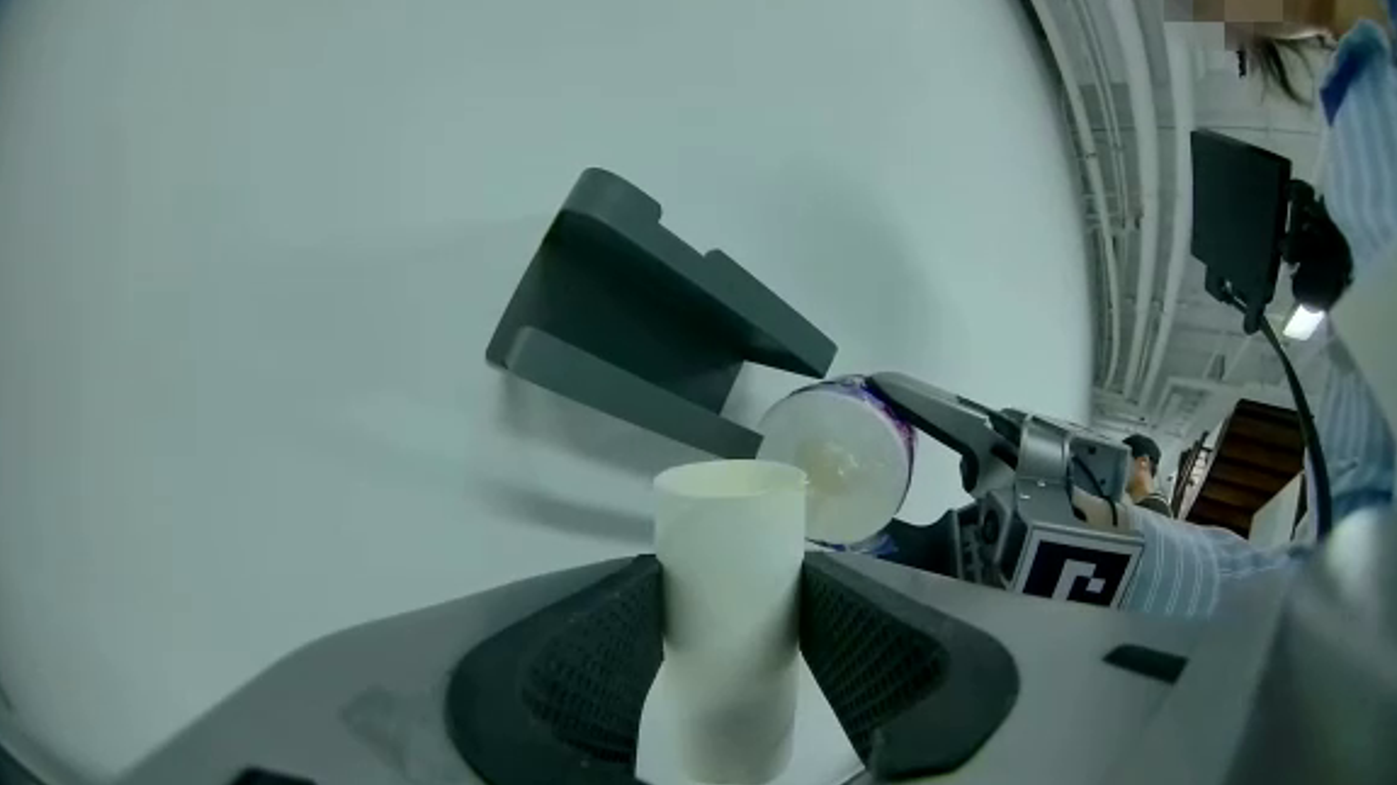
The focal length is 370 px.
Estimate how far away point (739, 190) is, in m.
0.262
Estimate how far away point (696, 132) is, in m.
0.234
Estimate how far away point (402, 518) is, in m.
0.170
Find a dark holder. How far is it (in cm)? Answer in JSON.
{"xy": [623, 322], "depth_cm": 23.0}
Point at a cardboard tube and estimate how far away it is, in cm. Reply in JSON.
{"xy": [730, 518], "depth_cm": 8.1}
